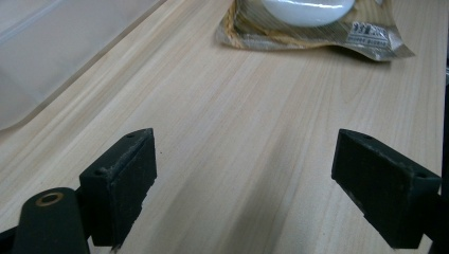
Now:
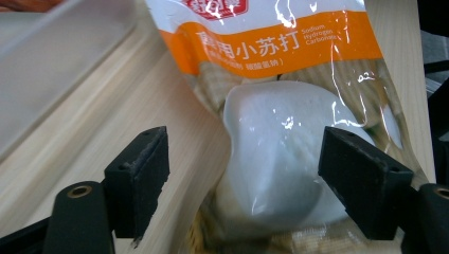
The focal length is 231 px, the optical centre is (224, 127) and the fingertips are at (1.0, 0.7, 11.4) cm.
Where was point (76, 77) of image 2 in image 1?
[150, 5]
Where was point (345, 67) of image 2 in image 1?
out of view
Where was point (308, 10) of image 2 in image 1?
out of view
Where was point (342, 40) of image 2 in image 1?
out of view
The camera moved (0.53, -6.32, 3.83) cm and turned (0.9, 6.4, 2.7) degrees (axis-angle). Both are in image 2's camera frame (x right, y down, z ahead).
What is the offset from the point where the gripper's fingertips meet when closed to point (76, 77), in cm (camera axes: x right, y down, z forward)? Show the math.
Same point in image 1: (150, 5)
Lens distortion: small
With the camera's turn undone = (150, 5) rotated by (-0.9, -6.4, -2.7) degrees = (115, 9)
Parallax in y = 9 - 77 = -68 px
Pixels from centre = 9 - 127 = -118 px
Depth = (focal length * move down - pixels from centre * move ahead) / parallax = (231 * (-6.32) - (-118) * 3.83) / (-68) = (-1459.92 - (-451.94)) / (-68) = -1007.98 / (-68) = 14.8 cm
Right of the camera ≈ -9.6 cm
Down from the camera ≈ -3.2 cm
From the fingertips = (right, down, depth) - fingertips = (-9.6, -3.2, 14.8) - (1.0, 0.7, 11.4) = (-10.6, -3.9, 3.4) cm
Between the fingers? no
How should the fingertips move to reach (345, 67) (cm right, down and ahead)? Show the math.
Same point in image 1: out of view, so can't triangulate
Depth ≈ 14.3 cm
Right of the camera = (x - centre x) * depth / focal length = (345 - 224) * 14.3 / 231 = 7.5 cm
Down from the camera = (y - centre y) * depth / focal length = (67 - 127) * 14.3 / 231 = -3.7 cm
From the fingertips = (right, down, depth) - fingertips = (7.5, -3.7, 14.3) - (1.0, 0.7, 11.4) = (6.5, -4.4, 2.9) cm
Between the fingers? no
